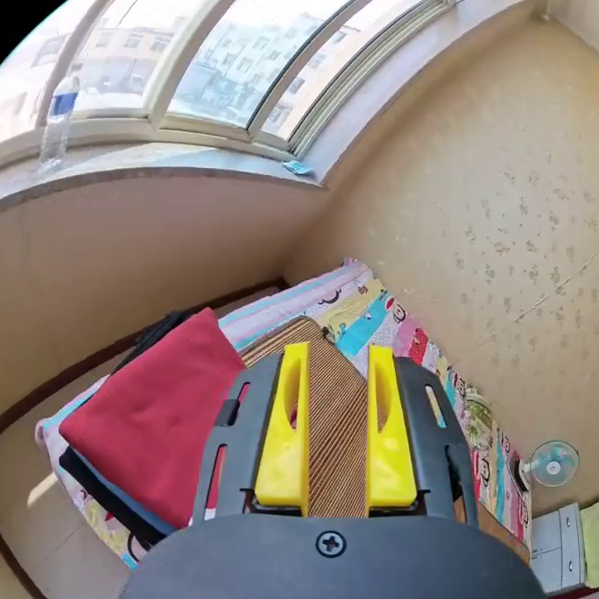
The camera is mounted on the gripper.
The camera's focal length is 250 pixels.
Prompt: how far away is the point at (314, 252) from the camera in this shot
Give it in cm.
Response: ~200.4 cm

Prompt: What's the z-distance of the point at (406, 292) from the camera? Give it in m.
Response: ~1.622 m

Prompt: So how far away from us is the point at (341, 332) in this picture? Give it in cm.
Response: ~118.5 cm

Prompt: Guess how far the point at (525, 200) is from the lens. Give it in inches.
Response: ~39.3 in

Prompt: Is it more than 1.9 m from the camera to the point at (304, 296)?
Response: no

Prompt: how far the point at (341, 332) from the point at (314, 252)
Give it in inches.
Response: ~38.7 in

